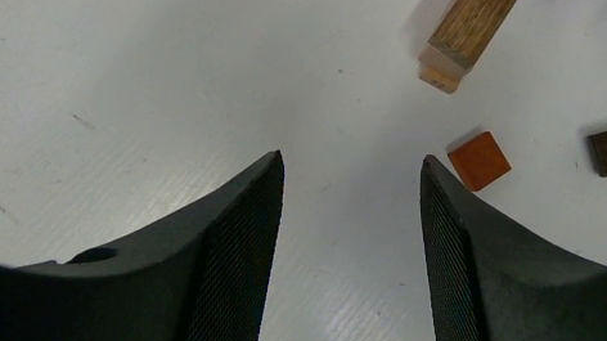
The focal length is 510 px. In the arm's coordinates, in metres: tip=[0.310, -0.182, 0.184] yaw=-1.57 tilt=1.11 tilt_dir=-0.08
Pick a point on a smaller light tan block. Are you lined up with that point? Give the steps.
Smaller light tan block: at (440, 77)
Where the gripper would land if lowered straight down: (315, 192)
Error right in the picture ≈ 0.078 m
Error up in the picture ≈ 0.075 m
Picture right, in the arm's axes = (cos(yaw), sin(yaw)) = (cos(-1.57), sin(-1.57)) = (0.001, -1.000)
Picture up, in the arm's axes = (-sin(yaw), cos(yaw)) = (1.000, 0.001)
Move = error right × picture right + error up × picture up = 0.078 × (0.001, -1.000) + 0.075 × (1.000, 0.001) = (0.075, -0.078) m
New position = tip + move = (0.310, -0.182) + (0.075, -0.078) = (0.385, -0.260) m
Length of the move = √(0.075² + (-0.078)²) = 0.108 m
Lined up (within 0.02 m)? 0.108 ≥ 0.02, so no
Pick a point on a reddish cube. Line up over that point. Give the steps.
Reddish cube: at (479, 162)
Where the gripper would land if lowered straight down: (315, 192)
Error right in the picture ≈ 0.104 m
Error up in the picture ≈ 0.021 m
Picture right, in the arm's axes = (cos(yaw), sin(yaw)) = (cos(-1.57), sin(-1.57)) = (0.001, -1.000)
Picture up, in the arm's axes = (-sin(yaw), cos(yaw)) = (1.000, 0.001)
Move = error right × picture right + error up × picture up = 0.104 × (0.001, -1.000) + 0.021 × (1.000, 0.001) = (0.021, -0.104) m
New position = tip + move = (0.310, -0.182) + (0.021, -0.104) = (0.331, -0.286) m
Length of the move = √(0.021² + (-0.104)²) = 0.106 m
Lined up already (within 0.02 m)? 0.106 ≥ 0.02, so no
